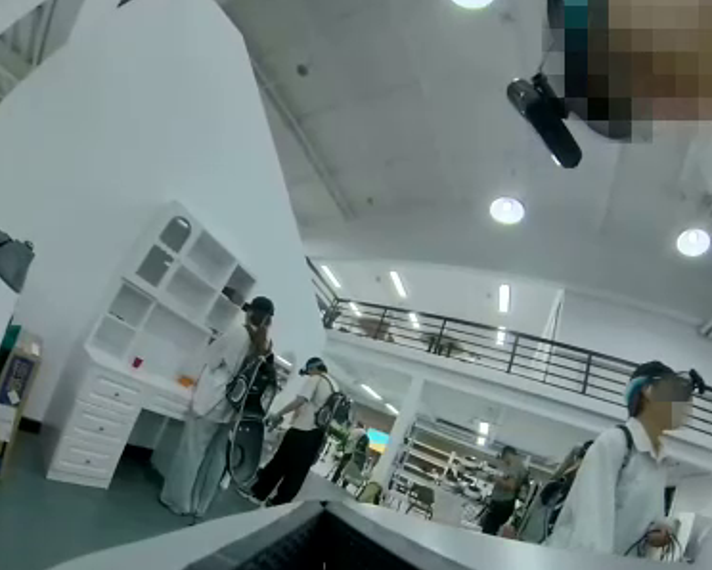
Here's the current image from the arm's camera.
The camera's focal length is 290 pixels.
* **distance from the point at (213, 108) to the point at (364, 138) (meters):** 4.21
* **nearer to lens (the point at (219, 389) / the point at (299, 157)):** point at (219, 389)
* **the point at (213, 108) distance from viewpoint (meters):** 2.12
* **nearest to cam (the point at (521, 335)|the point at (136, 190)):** point at (136, 190)
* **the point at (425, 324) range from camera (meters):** 5.74
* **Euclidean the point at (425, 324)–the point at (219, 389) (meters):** 4.74
